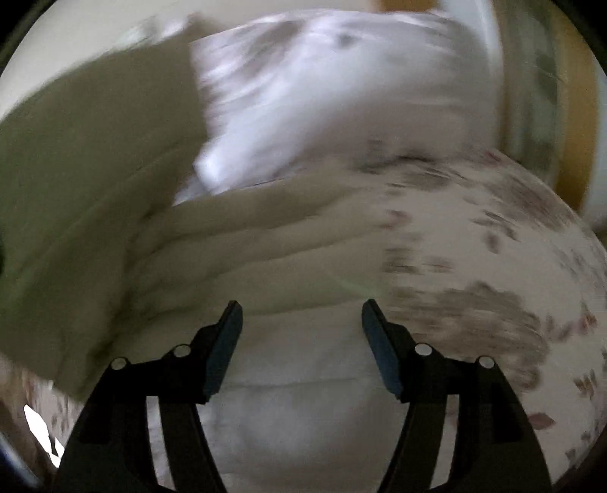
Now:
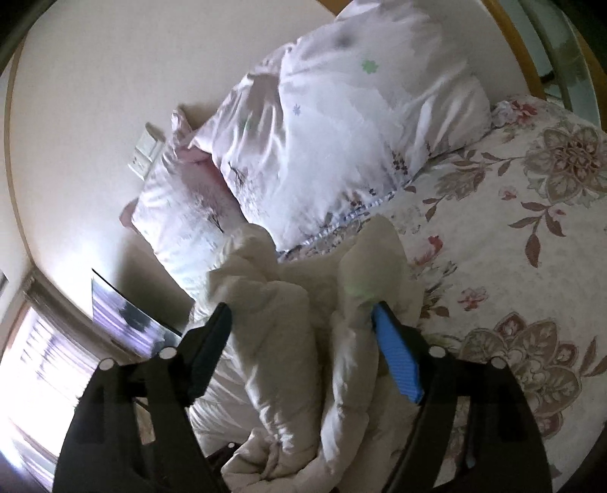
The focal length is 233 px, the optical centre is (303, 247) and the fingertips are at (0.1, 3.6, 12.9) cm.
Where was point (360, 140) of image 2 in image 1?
[355, 110]
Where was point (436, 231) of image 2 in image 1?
[400, 207]
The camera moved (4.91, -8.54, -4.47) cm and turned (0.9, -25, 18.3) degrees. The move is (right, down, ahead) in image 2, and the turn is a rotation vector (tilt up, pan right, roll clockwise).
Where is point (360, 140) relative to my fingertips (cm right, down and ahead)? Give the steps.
Match in image 1: (355, 110)
Lens distortion: too large to triangulate
Depth ~ 30.2 cm
Right of the camera ~ 8.3 cm
Down from the camera ~ -15.3 cm
From the fingertips = (right, down, depth) - fingertips = (8.3, -15.3, 30.2) - (0.1, 3.6, 12.9) = (8.2, -18.9, 17.3) cm
Between the fingers? no
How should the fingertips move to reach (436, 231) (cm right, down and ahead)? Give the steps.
Match in image 1: (400, 207)
Lens distortion: too large to triangulate
Depth ~ 25.7 cm
Right of the camera ~ 16.7 cm
Down from the camera ~ -2.0 cm
From the fingertips = (right, down, depth) - fingertips = (16.7, -2.0, 25.7) - (0.1, 3.6, 12.9) = (16.6, -5.6, 12.8) cm
Between the fingers? no
